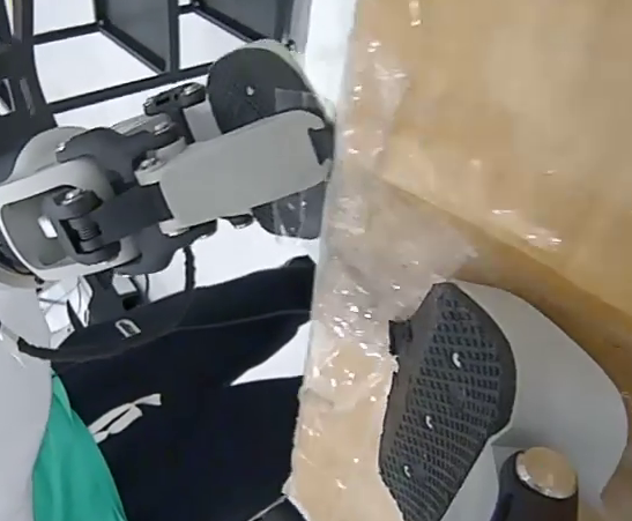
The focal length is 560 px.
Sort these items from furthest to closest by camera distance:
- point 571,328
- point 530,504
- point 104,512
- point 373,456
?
point 104,512, point 373,456, point 571,328, point 530,504

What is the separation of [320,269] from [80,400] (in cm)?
60.9

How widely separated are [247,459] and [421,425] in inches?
26.85

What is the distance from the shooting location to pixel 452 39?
8.6cm

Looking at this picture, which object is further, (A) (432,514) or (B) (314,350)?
(B) (314,350)

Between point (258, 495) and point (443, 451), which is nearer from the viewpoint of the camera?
point (443, 451)

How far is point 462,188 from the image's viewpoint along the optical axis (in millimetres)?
97

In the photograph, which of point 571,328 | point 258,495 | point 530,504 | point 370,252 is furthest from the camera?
point 258,495

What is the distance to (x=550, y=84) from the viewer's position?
7.8 centimetres

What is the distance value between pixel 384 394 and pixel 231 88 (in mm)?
96

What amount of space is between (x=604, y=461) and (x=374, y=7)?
0.260 ft

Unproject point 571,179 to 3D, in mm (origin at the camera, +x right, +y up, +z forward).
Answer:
(34, 11, 82)

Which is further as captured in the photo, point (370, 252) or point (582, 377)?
point (370, 252)

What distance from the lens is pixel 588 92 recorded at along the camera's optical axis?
0.247 feet

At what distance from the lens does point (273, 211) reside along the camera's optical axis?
170 millimetres

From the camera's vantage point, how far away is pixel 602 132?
0.076m

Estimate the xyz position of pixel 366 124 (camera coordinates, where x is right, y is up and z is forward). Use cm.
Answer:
(0.8, 2.5, 10.8)

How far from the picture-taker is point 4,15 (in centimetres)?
20.1

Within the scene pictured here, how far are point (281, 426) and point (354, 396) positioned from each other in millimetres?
657

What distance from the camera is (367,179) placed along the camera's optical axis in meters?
0.114

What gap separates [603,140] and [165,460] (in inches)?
27.01

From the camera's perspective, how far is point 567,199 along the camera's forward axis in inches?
3.29

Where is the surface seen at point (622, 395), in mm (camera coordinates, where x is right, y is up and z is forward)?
(47, -21, 91)
